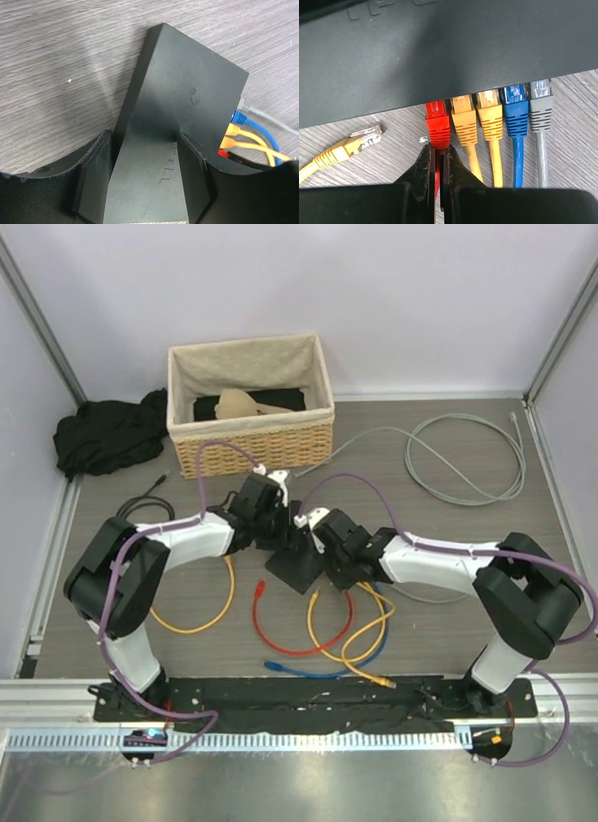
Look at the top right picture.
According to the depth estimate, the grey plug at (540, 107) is 0.129 m from the camera.
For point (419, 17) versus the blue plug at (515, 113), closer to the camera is point (419, 17).
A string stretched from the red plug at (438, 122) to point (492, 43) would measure 0.049 m.
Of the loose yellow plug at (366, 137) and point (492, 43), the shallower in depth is point (492, 43).
